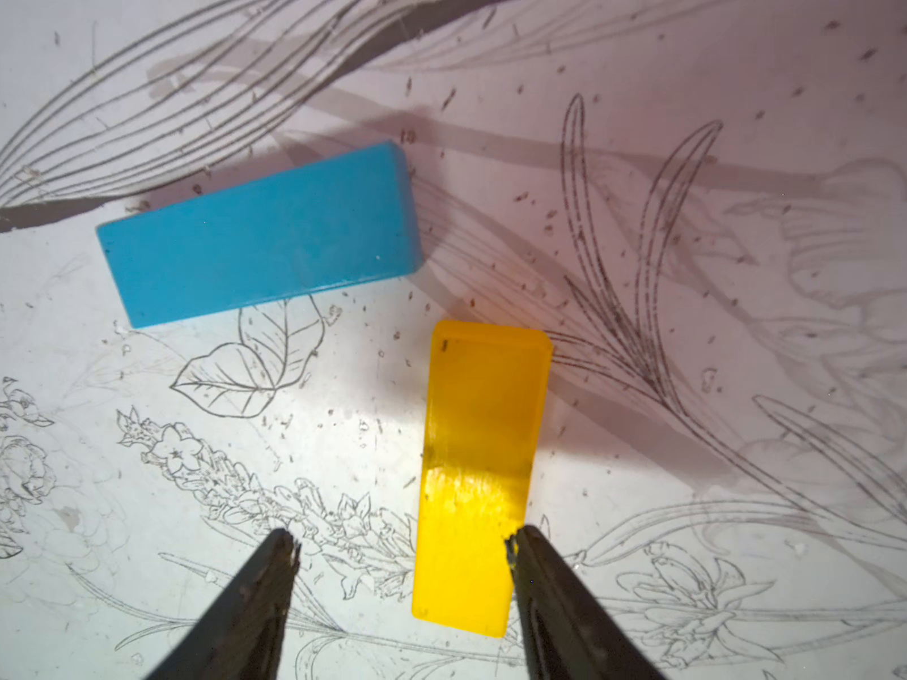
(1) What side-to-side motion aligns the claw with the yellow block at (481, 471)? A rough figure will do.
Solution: Right by 2 cm
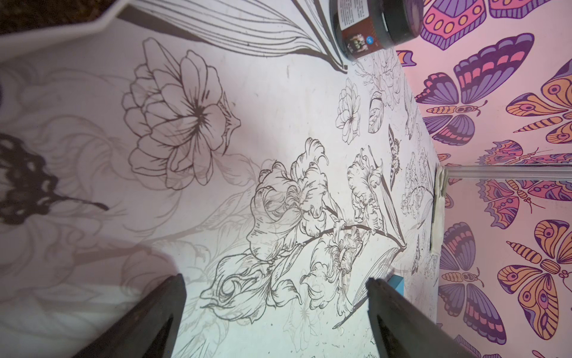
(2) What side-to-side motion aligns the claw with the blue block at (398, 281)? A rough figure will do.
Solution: Right by 19 cm
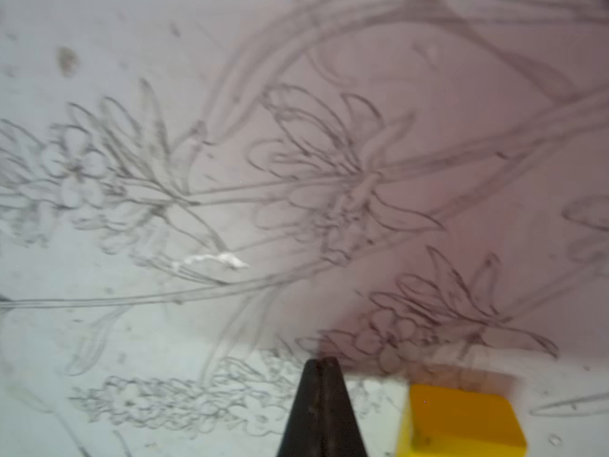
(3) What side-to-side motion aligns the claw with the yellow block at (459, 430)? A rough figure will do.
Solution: Right by 4 cm
